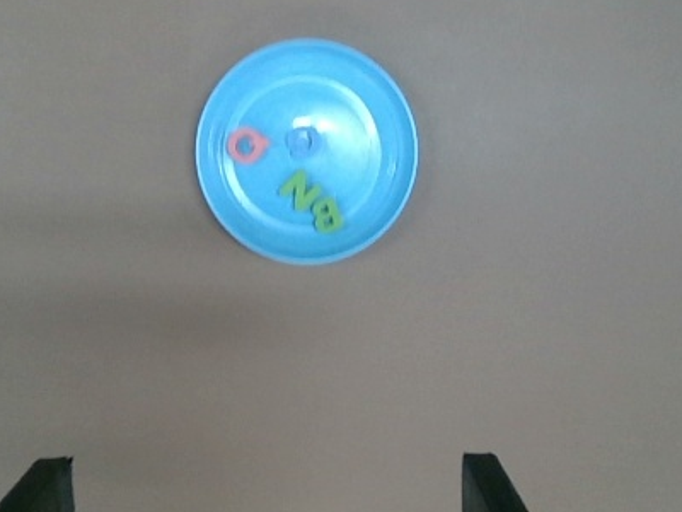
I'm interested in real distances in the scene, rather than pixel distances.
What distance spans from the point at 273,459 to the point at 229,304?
161 mm

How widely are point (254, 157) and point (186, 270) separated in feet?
0.410

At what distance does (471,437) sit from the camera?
66.2 cm

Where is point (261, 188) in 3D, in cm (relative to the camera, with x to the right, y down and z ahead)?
(-7.3, -6.2, 60.3)

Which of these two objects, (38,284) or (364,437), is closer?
(38,284)

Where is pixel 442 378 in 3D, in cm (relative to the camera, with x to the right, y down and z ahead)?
(9.7, 11.8, 65.0)

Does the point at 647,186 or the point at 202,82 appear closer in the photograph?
the point at 202,82

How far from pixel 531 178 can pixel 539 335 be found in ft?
0.498

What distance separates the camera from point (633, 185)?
24.81 inches

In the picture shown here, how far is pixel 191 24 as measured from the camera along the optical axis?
0.582m

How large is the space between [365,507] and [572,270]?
30.8cm

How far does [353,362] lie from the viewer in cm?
64.2

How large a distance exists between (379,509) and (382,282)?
230 mm

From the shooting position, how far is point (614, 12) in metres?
0.603

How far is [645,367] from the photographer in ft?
2.166

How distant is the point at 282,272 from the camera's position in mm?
624

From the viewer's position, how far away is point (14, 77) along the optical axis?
580 millimetres

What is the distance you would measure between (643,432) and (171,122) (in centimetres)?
54.8

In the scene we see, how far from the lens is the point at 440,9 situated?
59.3 centimetres

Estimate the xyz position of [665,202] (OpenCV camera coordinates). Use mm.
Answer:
(307, -51, 635)
